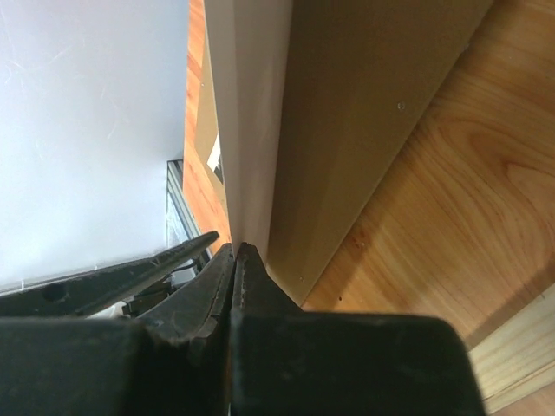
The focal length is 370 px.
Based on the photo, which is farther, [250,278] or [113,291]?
[113,291]

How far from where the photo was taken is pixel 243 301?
8.5cm

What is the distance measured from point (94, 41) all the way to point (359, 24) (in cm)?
49.2

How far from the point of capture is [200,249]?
0.19 metres

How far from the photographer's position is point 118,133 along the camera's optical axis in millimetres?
671

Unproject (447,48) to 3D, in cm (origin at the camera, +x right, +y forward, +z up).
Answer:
(7.9, 17.9, 7.4)

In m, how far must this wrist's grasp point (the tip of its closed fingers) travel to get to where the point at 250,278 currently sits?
0.05

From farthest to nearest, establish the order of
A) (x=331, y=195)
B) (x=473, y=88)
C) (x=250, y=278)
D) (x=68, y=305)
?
(x=331, y=195) > (x=473, y=88) > (x=68, y=305) > (x=250, y=278)

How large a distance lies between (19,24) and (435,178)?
1.920 feet

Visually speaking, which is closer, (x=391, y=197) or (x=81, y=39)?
(x=391, y=197)

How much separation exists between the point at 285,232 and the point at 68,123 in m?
0.49

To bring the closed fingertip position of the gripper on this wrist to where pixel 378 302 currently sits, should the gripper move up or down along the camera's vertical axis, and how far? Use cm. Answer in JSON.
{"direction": "down", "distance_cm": 4.8}

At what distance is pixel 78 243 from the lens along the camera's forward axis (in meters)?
0.80

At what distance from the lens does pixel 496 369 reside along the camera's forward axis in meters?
0.13

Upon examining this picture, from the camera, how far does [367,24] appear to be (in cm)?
21.3

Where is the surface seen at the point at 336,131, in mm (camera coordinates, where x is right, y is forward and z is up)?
(40, 257, 52)

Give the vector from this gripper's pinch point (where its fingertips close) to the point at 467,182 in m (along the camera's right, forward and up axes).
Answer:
(0.110, 0.039, 0.030)

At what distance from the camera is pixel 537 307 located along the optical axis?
0.376ft

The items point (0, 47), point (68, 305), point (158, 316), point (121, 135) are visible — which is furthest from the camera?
point (121, 135)

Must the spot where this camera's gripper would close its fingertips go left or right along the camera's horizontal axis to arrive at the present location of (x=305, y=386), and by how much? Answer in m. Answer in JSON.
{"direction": "right", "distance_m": 0.020}

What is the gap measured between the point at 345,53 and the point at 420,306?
16.0 centimetres

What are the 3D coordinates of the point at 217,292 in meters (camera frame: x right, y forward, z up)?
(-0.015, 0.092, -0.021)

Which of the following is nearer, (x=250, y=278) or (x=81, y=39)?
(x=250, y=278)

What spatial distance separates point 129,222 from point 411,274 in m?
0.73

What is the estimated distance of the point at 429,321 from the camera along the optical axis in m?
0.04

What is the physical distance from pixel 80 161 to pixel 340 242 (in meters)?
0.58

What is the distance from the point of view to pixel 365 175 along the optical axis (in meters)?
0.25
